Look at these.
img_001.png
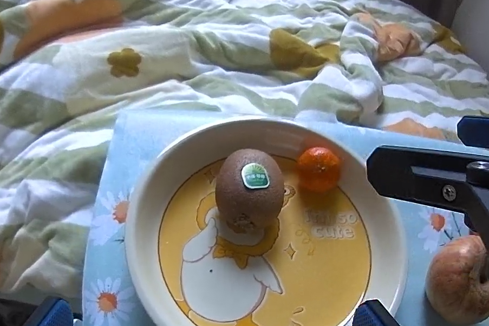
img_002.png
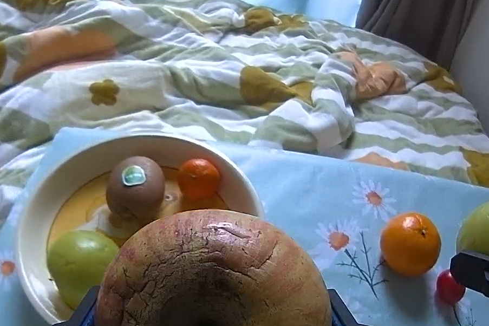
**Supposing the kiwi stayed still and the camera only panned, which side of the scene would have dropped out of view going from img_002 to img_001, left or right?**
right

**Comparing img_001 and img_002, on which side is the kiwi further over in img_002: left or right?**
left

